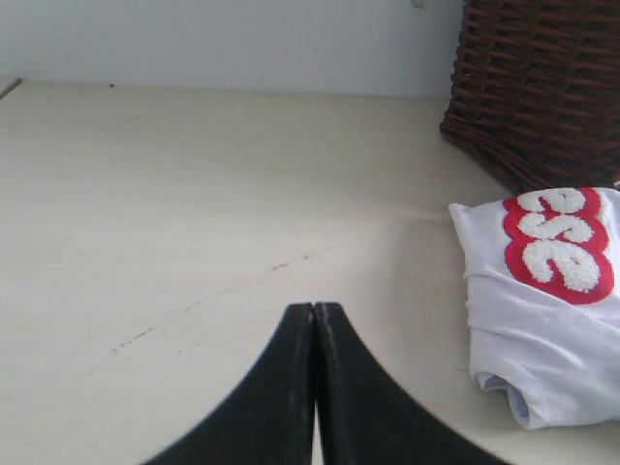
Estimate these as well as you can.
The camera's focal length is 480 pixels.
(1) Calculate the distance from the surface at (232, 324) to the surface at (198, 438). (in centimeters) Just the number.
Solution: 27.8
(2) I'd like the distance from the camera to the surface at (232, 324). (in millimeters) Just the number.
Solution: 336
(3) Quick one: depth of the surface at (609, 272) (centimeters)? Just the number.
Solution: 31.2
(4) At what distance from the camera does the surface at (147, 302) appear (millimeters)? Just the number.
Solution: 348
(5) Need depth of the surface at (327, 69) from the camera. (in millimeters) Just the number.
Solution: 649
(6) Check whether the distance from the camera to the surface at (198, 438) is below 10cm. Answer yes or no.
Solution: yes
